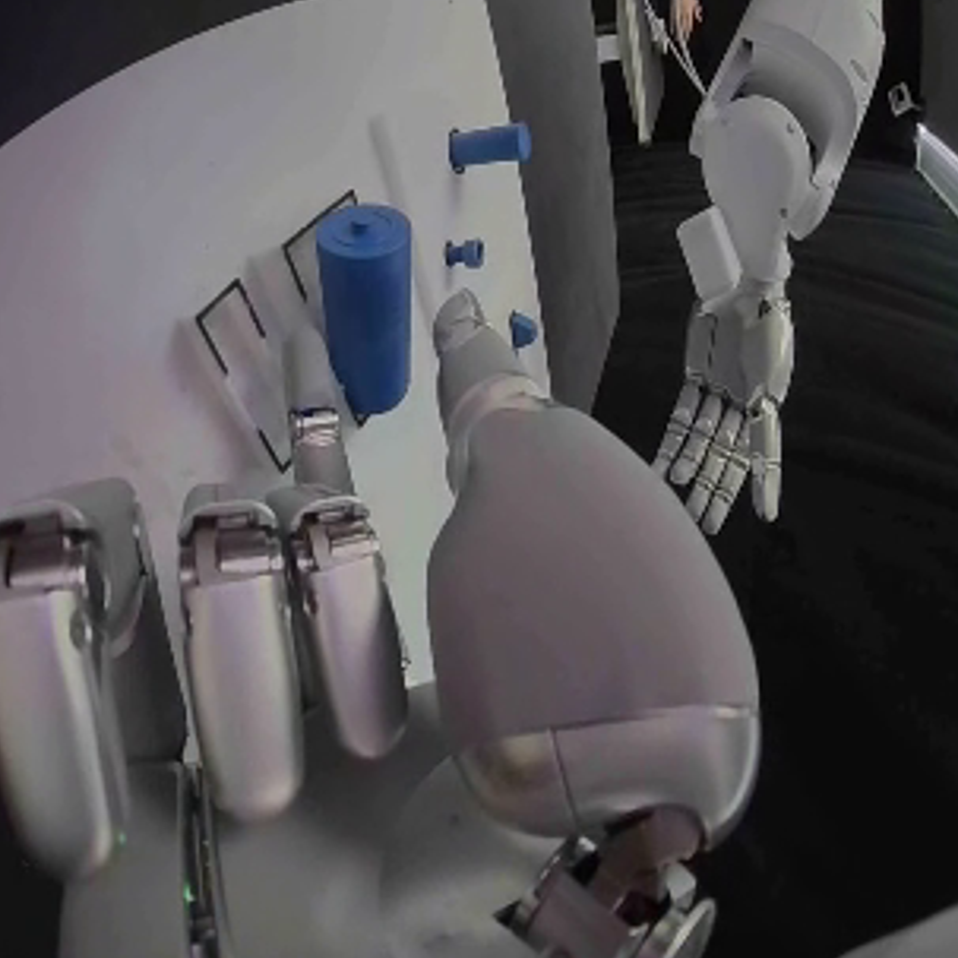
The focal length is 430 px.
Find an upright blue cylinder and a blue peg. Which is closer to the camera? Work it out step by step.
Upright blue cylinder: at (368, 301), depth: about 13.8 cm
Blue peg: at (491, 150), depth: about 20.7 cm
Depths: 13.8 < 20.7
Closer: upright blue cylinder
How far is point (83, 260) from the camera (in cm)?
9.6
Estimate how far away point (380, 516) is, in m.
0.211
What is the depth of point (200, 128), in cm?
11.8
